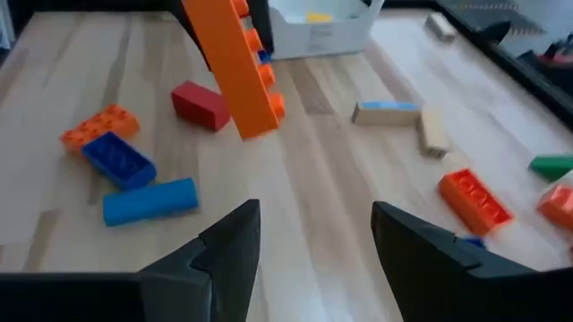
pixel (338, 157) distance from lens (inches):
12.6
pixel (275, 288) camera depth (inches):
9.0
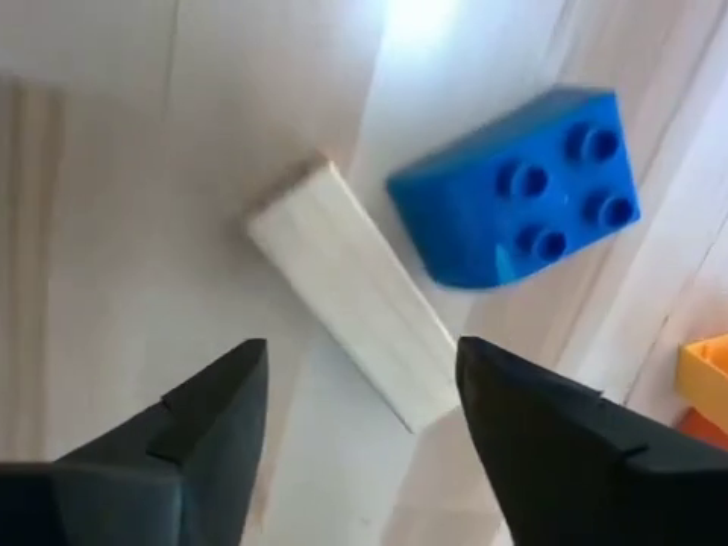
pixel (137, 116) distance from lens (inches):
4.2
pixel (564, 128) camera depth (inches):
4.3
